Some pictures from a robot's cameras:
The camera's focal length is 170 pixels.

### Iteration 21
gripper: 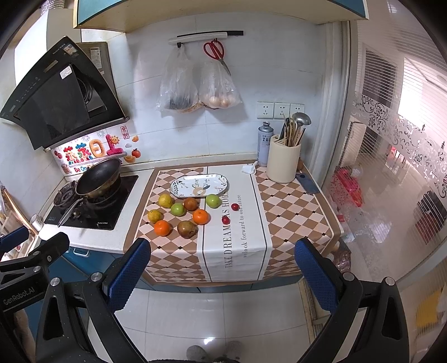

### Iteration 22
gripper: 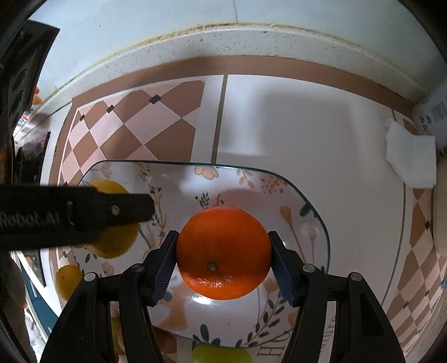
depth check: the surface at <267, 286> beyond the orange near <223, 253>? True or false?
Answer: True.
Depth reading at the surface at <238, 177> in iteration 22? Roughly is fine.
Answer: Approximately 12 cm.
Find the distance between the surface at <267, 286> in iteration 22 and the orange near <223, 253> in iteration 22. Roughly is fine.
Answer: 7 cm or so.
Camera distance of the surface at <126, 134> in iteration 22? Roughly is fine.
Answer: 17 cm, roughly.
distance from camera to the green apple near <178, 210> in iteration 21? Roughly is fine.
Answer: The depth is 67 cm.
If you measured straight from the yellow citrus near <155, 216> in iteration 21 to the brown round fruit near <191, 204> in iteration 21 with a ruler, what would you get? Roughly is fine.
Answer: That's roughly 16 cm.
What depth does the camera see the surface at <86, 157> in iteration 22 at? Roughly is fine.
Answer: 19 cm from the camera.
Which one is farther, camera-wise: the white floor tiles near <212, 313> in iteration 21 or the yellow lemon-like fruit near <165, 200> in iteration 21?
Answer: The white floor tiles is the more distant one.
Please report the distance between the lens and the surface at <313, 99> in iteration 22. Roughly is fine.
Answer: Approximately 14 cm.
